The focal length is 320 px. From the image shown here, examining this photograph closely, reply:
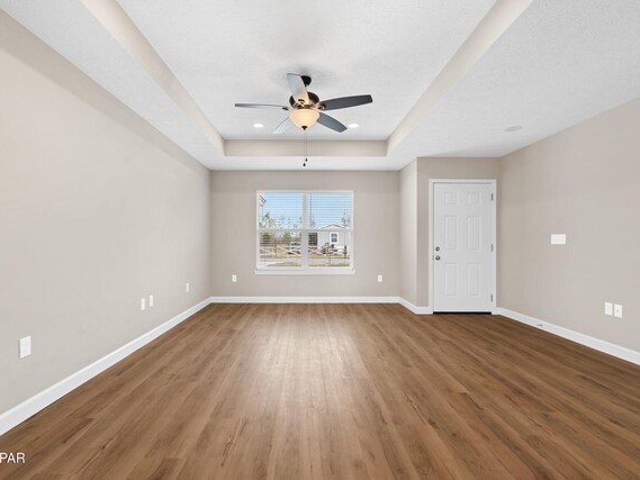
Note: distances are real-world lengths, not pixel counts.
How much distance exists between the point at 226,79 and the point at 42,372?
2.95 metres

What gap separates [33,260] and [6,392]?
0.82 meters

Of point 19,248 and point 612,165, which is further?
point 612,165

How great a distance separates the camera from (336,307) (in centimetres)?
572

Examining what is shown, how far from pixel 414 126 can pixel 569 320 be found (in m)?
2.99

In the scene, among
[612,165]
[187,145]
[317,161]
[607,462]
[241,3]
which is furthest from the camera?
[317,161]

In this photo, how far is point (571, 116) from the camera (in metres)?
3.65

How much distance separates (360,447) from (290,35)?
2.94 meters

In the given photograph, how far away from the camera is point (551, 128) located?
4045 millimetres

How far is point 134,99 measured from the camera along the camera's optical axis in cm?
301

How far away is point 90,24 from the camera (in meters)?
1.97

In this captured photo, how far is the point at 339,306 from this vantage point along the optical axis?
19.1 ft

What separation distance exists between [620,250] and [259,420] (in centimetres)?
383

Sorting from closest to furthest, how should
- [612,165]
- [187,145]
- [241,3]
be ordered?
[241,3], [612,165], [187,145]

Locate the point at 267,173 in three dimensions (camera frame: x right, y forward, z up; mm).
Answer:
(-1039, 6108, 1286)

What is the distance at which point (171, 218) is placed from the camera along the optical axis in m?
4.24

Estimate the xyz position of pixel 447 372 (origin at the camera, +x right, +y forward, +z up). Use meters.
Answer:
(1.12, 2.89, -1.18)

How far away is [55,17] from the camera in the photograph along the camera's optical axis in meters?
1.89

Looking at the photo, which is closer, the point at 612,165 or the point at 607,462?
the point at 607,462

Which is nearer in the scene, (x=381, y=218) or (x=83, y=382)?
(x=83, y=382)

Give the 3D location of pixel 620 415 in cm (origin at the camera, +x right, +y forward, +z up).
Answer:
(199, 223, -117)

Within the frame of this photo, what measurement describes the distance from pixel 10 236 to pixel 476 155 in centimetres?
569

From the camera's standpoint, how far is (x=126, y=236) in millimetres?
3153
